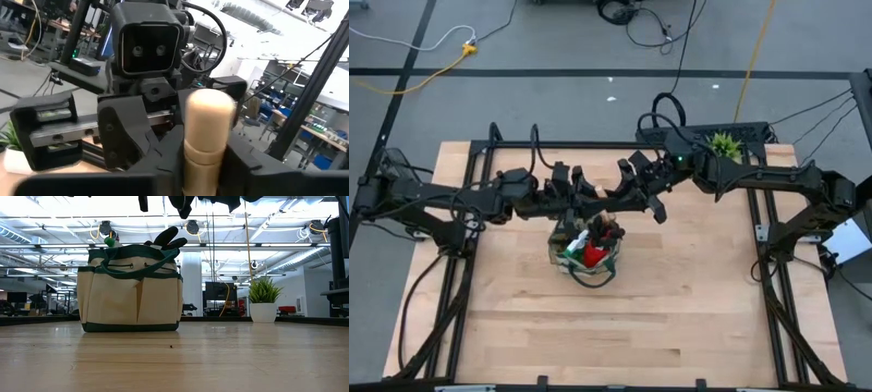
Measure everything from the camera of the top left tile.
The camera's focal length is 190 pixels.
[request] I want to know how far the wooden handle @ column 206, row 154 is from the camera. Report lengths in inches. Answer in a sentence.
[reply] In camera coordinates, the wooden handle @ column 206, row 154 has a depth of 3.0 in.
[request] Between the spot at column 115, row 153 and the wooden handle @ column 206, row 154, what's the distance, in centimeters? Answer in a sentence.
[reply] A straight line from the spot at column 115, row 153 to the wooden handle @ column 206, row 154 would be 8.7 cm long.
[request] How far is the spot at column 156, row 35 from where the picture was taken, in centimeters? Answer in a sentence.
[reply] The estimated depth of the spot at column 156, row 35 from the camera is 14.3 cm.
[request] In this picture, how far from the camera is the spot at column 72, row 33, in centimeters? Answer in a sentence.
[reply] From where the picture was taken, the spot at column 72, row 33 is about 90.0 cm away.
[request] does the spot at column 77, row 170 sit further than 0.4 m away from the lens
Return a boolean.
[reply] True
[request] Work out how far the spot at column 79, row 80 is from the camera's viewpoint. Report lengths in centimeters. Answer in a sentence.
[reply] In this image, the depth of the spot at column 79, row 80 is roughly 88.5 cm.
